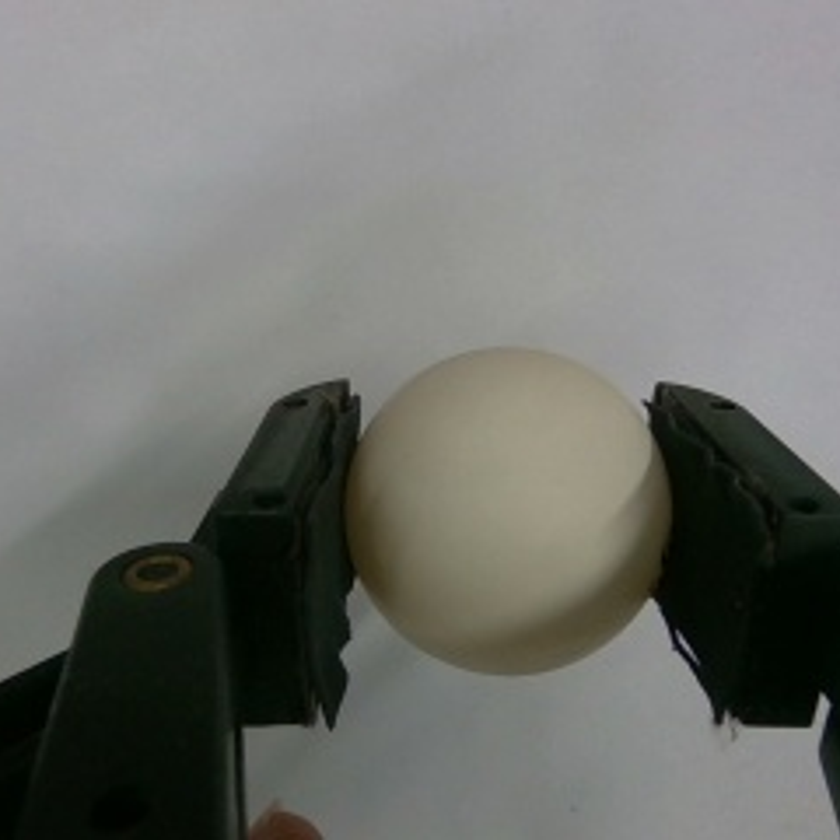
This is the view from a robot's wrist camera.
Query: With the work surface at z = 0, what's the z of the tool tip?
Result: around 49 millimetres
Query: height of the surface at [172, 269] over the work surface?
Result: around 0 millimetres
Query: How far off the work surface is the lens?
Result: around 160 millimetres
